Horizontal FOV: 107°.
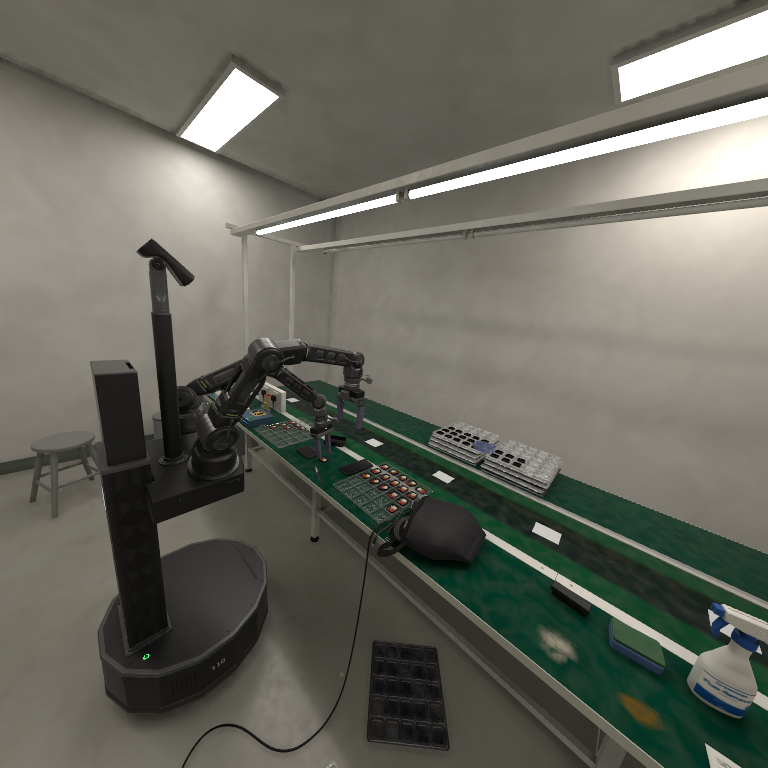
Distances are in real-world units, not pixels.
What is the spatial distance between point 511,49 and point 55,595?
3.48m

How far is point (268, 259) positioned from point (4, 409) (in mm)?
2480

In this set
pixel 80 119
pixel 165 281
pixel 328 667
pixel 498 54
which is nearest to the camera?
pixel 165 281

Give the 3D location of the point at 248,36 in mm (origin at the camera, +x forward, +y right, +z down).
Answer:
(1454, -700, -1796)

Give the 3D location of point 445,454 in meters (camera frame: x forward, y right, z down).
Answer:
(1.594, 0.349, 0.400)

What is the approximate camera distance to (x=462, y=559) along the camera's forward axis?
86.2 cm

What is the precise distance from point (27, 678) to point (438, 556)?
5.452 feet

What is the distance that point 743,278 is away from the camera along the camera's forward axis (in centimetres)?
154.6

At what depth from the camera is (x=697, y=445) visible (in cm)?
173.4

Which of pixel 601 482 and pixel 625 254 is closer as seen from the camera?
pixel 625 254

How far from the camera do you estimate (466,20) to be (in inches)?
49.95

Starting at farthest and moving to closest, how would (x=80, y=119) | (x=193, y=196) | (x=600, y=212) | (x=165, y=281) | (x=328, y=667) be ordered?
(x=193, y=196) → (x=80, y=119) → (x=328, y=667) → (x=600, y=212) → (x=165, y=281)

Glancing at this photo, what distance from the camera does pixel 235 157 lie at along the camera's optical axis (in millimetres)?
2714

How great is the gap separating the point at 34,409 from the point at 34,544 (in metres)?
1.18

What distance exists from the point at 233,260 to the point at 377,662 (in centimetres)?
343.7

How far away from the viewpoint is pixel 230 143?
247.7 cm

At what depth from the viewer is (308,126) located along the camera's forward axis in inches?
83.94

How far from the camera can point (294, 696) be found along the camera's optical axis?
110.4 centimetres

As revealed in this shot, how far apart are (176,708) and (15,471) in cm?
249.7

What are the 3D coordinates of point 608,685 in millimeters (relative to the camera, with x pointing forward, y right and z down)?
(614, 490, 659)

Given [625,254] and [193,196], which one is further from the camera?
[193,196]

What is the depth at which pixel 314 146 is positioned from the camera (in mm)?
2390

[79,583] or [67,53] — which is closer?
[79,583]
